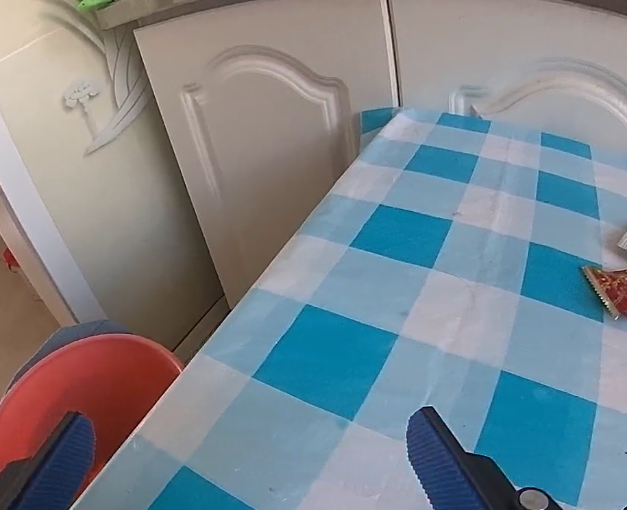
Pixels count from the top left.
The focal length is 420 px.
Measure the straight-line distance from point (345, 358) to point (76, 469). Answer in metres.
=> 0.145 m.
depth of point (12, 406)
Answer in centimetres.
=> 29.8 cm.
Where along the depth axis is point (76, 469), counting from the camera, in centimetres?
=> 8.5 cm.
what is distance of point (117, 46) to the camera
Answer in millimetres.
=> 616 mm.
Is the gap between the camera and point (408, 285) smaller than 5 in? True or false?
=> False.
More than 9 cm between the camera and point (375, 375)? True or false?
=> True.
